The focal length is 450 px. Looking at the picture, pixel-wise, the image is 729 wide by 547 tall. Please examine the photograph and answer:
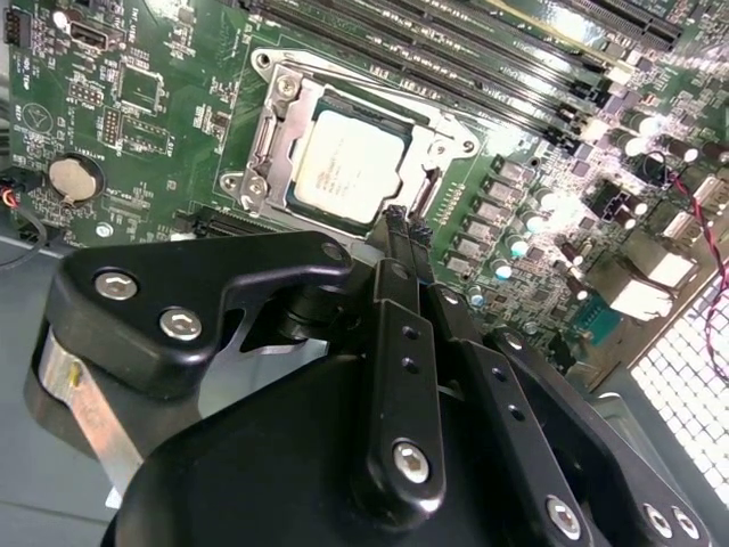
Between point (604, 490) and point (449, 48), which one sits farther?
point (449, 48)

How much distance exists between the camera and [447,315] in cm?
11.3

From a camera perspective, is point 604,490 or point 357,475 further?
point 604,490

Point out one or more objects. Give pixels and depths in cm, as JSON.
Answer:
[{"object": "cpu cover", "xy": [264, 128], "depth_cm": 19.1}]

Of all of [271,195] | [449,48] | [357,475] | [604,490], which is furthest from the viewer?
[271,195]

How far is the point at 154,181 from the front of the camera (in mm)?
208

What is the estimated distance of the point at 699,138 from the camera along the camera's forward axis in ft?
0.653

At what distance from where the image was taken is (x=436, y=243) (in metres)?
0.225

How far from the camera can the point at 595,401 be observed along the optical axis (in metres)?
0.224

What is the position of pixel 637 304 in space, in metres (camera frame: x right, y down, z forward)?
(0.129, 0.016, 0.210)

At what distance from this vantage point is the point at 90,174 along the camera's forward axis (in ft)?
0.656

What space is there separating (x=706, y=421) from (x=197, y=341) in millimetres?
202

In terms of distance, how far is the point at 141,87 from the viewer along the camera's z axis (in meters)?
0.187

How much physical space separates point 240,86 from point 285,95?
0.066 feet

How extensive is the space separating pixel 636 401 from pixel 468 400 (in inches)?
6.64

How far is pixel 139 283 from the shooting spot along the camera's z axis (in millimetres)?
75

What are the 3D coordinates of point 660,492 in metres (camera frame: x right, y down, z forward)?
(0.055, 0.041, 0.083)

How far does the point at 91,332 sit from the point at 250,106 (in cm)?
14.8
